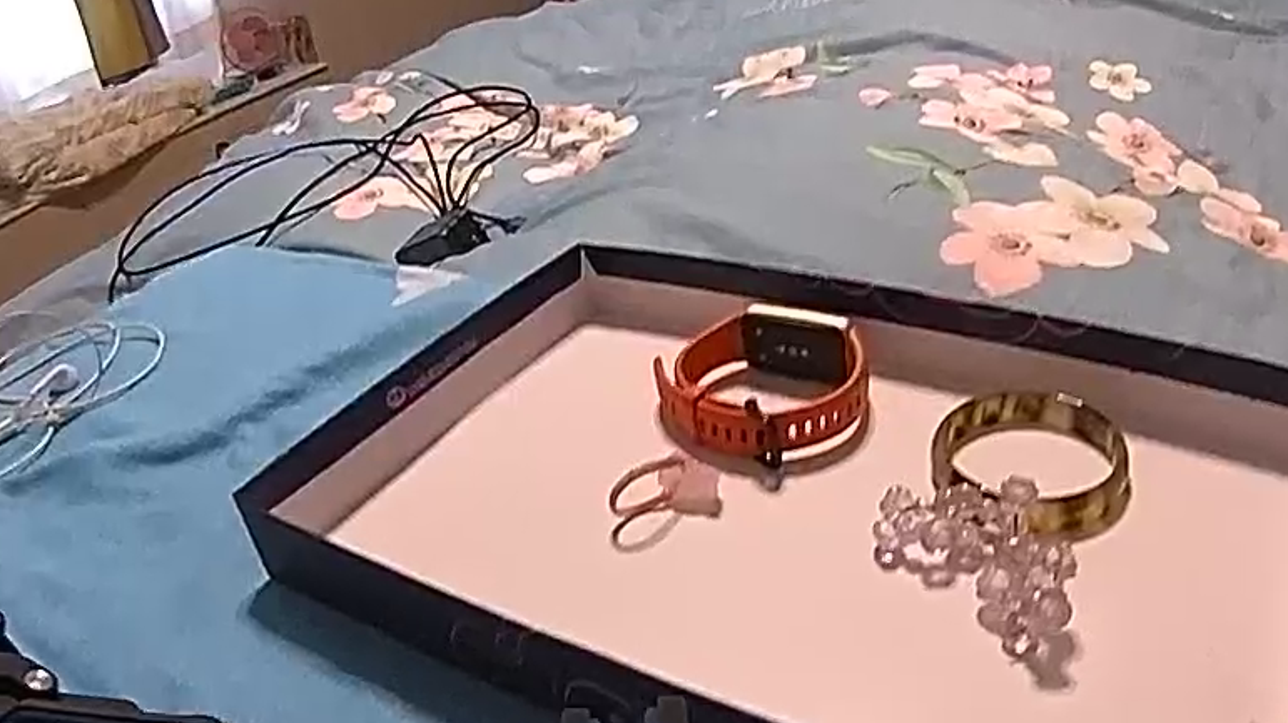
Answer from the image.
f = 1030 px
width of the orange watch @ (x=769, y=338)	7 centimeters
